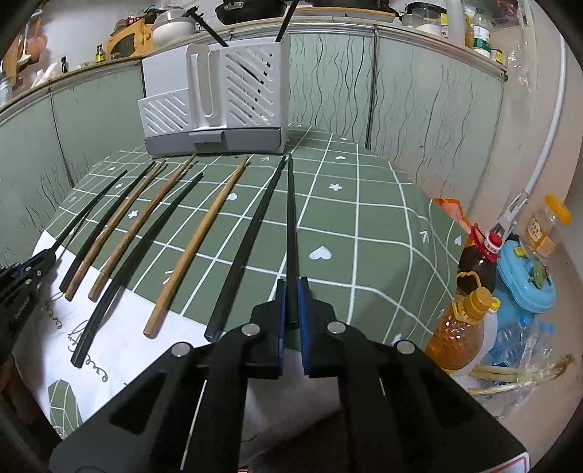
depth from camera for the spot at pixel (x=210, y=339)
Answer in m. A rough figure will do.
Close to 0.11m.
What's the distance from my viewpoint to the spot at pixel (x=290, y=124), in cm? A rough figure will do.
The camera is 44cm from the spot at pixel (x=290, y=124).
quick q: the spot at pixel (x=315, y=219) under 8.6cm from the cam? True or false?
false
